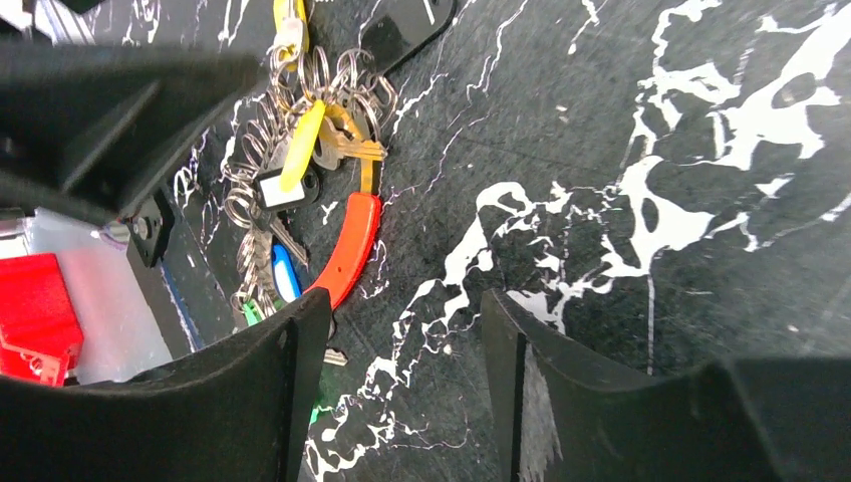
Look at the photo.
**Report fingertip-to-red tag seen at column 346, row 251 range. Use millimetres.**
63

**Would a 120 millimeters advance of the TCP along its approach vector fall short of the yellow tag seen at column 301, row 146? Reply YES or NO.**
NO

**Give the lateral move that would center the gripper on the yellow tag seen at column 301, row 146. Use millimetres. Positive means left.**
+49

